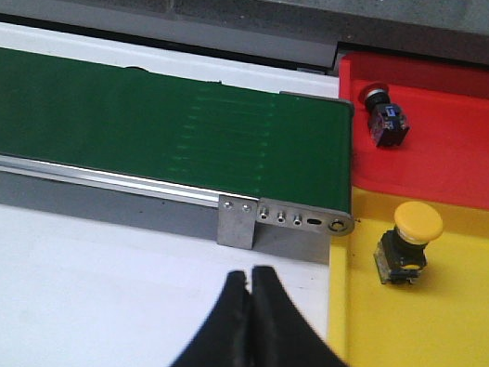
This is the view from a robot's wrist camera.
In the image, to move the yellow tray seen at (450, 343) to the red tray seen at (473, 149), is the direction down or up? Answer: Up.
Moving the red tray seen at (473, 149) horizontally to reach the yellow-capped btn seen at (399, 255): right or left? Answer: Left.
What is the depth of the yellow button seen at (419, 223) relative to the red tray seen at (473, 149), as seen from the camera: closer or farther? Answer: Closer.
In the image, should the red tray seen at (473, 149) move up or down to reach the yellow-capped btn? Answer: Down.
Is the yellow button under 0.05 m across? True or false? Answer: True.
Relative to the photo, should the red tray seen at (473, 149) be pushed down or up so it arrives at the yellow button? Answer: Down.
